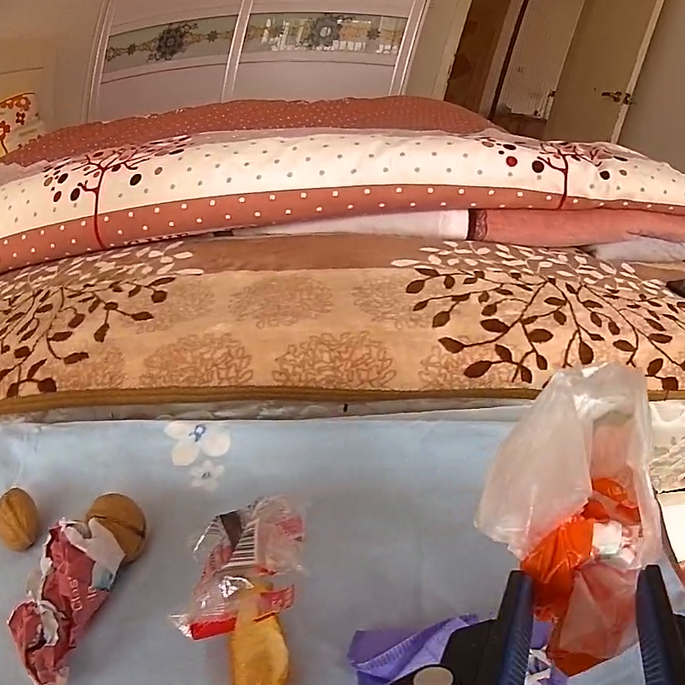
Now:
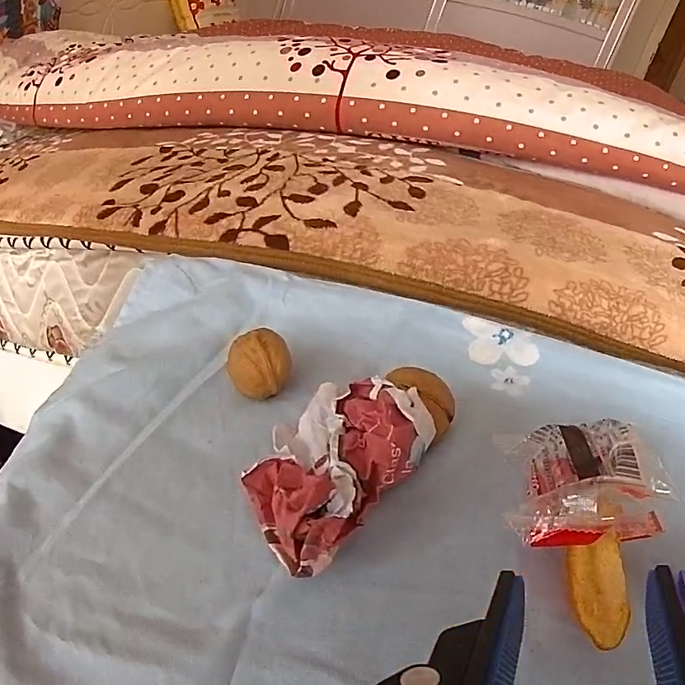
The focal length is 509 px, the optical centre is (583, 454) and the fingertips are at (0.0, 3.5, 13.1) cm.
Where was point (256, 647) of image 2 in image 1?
out of view
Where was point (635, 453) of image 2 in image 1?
[256, 533]
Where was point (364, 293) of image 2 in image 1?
[94, 426]
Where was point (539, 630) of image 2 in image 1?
out of view
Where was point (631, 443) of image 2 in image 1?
[256, 523]
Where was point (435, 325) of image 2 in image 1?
[143, 440]
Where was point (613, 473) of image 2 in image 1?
[233, 559]
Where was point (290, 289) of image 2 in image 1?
[40, 439]
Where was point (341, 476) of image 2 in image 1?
[44, 612]
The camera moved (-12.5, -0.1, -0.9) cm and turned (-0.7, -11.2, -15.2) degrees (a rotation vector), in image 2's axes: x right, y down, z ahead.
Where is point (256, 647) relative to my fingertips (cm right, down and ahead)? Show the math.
Match in image 1: out of view, so can't triangulate
Depth ≈ 13.9 cm
Right of the camera ≈ -11.2 cm
Down from the camera ≈ 6.6 cm
Offset = (right, down, depth) - fingertips = (-11.2, 6.6, 13.9) - (0.0, 3.5, 13.1) = (-11.2, 3.1, 0.8) cm
Between the fingers? no
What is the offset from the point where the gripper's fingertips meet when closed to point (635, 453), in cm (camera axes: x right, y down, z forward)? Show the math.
Match in image 1: (256, 533)
Lens distortion: too large to triangulate
Depth ≈ 21.1 cm
Right of the camera = (x - centre x) · depth / focal length = (635 - 583) · 21.1 / 509 = 2.2 cm
Down from the camera = (y - centre y) · depth / focal length = (453 - 454) · 21.1 / 509 = 0.0 cm
Offset = (right, down, depth) - fingertips = (2.2, 0.0, 21.1) - (0.0, 3.5, 13.1) = (2.2, -3.5, 8.0) cm
Between the fingers? no
